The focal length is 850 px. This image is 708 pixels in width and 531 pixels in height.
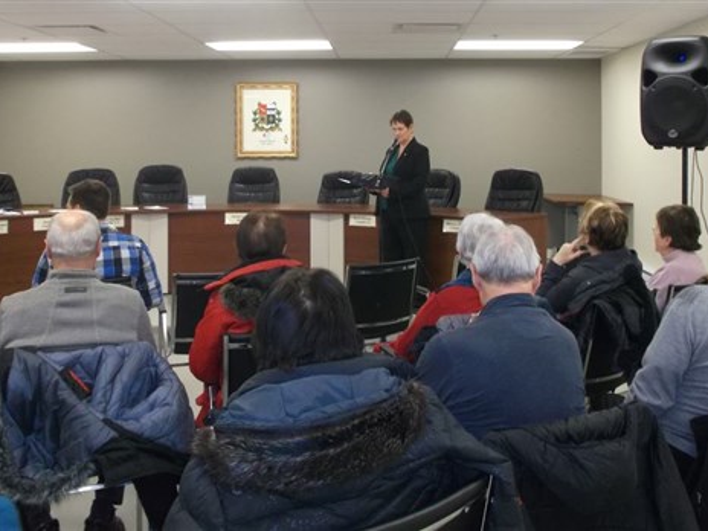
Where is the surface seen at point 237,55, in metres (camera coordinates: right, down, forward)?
(-1.31, -2.36, 9.66)

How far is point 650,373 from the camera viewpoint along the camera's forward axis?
2.28m

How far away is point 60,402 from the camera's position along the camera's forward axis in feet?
6.96

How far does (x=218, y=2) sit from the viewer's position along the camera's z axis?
237 inches

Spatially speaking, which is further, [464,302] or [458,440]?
[464,302]

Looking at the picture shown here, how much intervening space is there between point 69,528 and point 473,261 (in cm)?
190

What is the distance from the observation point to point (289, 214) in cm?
748

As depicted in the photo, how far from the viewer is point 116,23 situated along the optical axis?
7.06m

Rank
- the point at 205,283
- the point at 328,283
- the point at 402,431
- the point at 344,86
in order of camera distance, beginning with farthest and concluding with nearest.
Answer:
1. the point at 344,86
2. the point at 205,283
3. the point at 328,283
4. the point at 402,431

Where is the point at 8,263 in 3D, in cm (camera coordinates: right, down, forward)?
(-269, -2, 671)

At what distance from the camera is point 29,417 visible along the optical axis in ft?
7.00

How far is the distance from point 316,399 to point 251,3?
5131 mm

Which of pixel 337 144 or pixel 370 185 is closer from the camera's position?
pixel 370 185

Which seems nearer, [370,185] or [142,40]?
[370,185]

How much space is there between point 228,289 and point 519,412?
50.1 inches

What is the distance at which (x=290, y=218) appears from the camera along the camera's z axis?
24.6 feet

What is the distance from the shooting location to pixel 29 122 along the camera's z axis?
1039 cm

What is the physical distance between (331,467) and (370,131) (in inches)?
354

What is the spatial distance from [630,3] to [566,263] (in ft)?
11.0

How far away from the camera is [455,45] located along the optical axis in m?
8.60

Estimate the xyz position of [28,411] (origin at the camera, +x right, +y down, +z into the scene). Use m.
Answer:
(-0.80, 0.36, 2.12)

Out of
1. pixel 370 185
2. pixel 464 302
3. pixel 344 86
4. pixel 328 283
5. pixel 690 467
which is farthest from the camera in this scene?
pixel 344 86

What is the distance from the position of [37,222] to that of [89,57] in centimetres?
363
